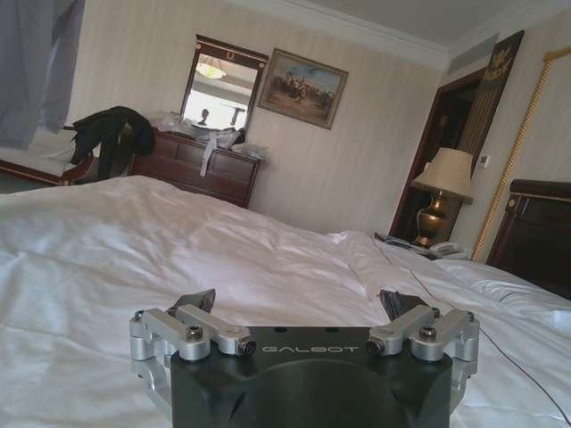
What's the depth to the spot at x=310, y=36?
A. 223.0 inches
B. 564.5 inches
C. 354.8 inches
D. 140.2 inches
D
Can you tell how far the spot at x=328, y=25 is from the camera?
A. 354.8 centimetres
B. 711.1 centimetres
A
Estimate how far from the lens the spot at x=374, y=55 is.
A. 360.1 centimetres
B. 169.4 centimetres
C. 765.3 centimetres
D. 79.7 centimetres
A
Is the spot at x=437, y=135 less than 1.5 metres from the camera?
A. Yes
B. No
B
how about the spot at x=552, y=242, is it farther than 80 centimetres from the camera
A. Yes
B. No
A
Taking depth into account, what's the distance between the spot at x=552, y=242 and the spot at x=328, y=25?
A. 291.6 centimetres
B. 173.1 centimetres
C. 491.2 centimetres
A
